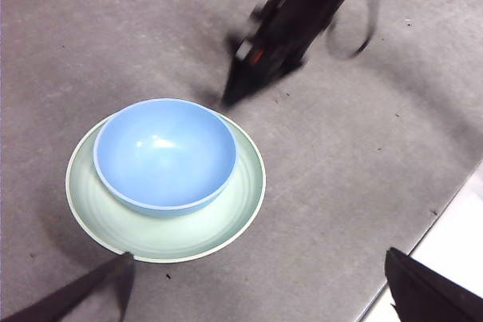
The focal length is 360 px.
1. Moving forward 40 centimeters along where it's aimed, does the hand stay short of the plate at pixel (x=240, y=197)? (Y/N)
N.
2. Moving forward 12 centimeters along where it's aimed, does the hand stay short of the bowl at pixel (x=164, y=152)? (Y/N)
Y.
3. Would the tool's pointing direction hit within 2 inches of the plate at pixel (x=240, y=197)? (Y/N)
N.
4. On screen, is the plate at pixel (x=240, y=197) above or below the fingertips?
Above.
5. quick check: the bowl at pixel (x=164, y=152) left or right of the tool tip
Left.
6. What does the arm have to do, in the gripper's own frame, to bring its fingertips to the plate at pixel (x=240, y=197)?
Left 2.3 centimeters / down 8.6 centimeters / forward 24.0 centimeters.
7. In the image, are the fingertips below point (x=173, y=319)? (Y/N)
N.
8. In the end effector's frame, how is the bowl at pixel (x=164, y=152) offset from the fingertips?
Left 10.8 centimeters / down 4.7 centimeters / forward 27.6 centimeters.
